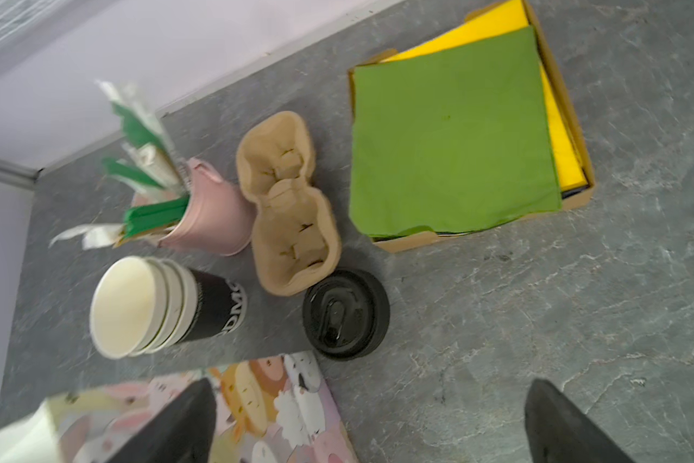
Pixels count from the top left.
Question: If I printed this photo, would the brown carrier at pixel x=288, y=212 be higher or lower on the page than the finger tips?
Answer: higher

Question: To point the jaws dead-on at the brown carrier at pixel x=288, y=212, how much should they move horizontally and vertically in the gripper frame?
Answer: left: 9.1 cm, down: 12.6 cm

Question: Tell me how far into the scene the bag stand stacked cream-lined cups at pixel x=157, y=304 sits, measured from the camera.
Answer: 34.4 cm

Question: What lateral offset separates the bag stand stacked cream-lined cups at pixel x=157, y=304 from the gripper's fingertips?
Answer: left: 19.6 cm

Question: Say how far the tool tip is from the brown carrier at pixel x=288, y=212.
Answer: 35.3 cm

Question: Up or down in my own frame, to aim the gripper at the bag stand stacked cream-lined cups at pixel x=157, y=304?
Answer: down

